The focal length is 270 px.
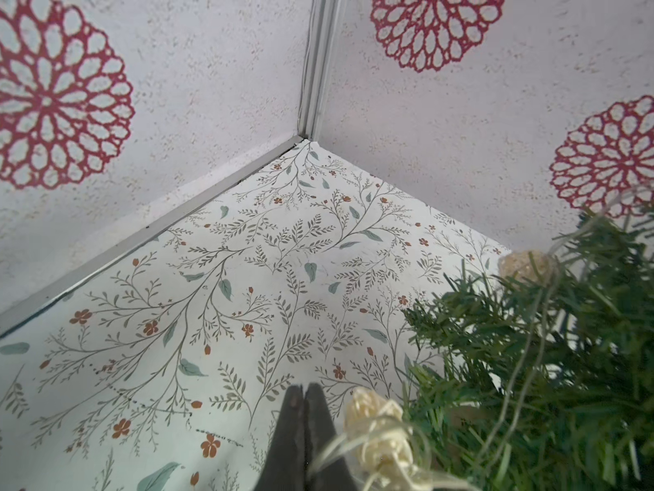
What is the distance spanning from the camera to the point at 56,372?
0.813ft

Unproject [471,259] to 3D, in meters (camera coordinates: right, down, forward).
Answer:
(0.227, 0.020, 0.450)

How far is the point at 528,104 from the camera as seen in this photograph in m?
0.448

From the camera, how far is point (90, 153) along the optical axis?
0.281 metres

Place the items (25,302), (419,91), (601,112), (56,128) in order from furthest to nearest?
(419,91) → (601,112) → (25,302) → (56,128)

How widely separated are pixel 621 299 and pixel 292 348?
0.261 metres

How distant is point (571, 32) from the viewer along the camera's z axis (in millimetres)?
386

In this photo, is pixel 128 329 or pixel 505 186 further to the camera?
pixel 505 186

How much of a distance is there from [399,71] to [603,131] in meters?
0.321

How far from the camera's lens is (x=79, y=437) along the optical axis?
22.5 cm

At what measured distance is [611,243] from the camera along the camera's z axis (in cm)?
14.4

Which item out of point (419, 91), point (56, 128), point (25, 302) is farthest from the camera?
point (419, 91)

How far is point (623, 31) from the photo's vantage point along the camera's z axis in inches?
14.34

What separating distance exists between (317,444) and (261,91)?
47.9cm

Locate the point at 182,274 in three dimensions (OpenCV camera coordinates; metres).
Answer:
(-0.183, 0.034, 0.335)

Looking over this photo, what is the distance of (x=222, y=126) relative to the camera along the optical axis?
41.0cm

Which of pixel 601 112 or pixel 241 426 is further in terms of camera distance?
pixel 601 112

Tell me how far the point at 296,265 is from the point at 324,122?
391 millimetres

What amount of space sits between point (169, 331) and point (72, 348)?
9.0cm

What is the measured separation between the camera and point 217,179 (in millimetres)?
453

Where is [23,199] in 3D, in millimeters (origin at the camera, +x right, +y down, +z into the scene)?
(-300, -43, 251)

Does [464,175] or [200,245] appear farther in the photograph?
[464,175]

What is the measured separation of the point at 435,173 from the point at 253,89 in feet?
1.265
